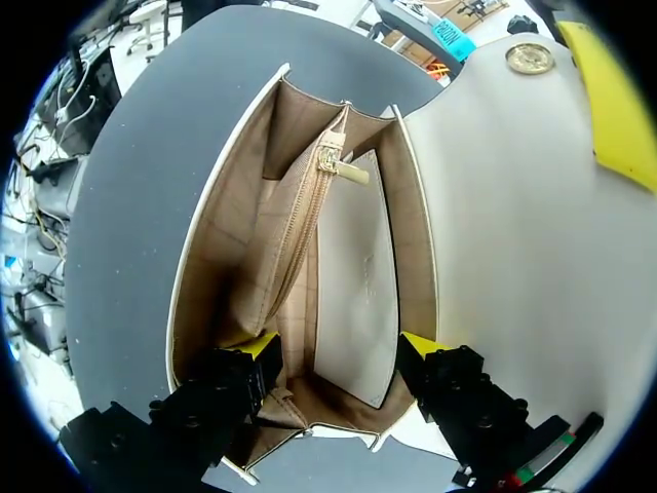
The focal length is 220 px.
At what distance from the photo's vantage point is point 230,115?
0.556 ft

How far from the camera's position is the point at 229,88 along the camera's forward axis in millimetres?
169

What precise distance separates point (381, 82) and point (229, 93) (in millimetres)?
256

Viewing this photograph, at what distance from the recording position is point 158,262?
13.2 cm

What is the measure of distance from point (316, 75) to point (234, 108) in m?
0.134

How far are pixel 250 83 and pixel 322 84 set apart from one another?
9.8 centimetres

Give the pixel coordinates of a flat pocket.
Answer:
(297, 235)

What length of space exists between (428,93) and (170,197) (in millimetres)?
513

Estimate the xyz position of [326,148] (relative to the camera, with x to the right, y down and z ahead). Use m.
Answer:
(-0.005, -0.046, 0.086)

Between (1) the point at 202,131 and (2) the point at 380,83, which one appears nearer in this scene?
(1) the point at 202,131

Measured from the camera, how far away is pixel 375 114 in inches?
10.20

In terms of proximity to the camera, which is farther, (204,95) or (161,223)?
(204,95)

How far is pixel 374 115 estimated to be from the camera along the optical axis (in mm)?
258

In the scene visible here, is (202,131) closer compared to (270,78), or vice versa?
(202,131)

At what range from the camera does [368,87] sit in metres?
0.265

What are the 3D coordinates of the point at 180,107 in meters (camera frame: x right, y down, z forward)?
(-0.169, -0.157, 0.143)

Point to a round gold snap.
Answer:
[530,59]

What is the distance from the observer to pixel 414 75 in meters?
0.350

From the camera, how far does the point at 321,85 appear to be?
226mm
